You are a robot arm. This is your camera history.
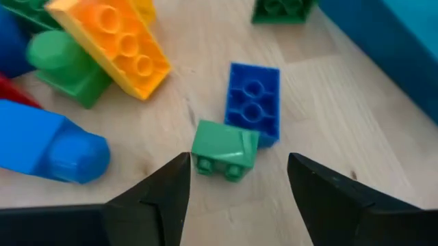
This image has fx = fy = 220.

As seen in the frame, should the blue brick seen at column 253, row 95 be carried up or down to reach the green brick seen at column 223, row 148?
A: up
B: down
B: down
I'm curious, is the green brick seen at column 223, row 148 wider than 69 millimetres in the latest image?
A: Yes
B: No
B: No
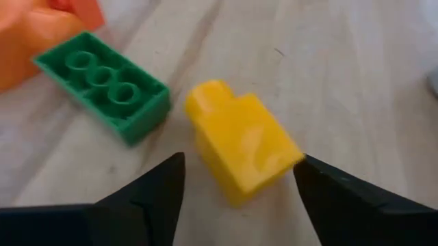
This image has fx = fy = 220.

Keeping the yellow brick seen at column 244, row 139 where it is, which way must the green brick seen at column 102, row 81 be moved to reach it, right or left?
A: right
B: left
A: right
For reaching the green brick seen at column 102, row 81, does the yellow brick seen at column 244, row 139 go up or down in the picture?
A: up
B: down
A: up
